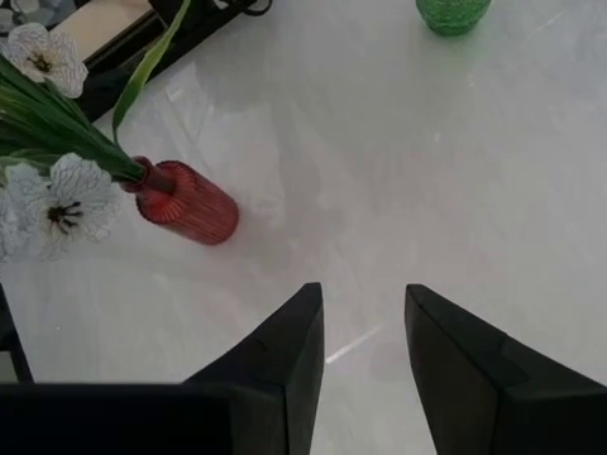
sideways and up-down end effector shift to the green vase: Right by 0.098 meters, up by 0.106 meters.
fingertips to the green vase along approach axis: 0.341 meters.
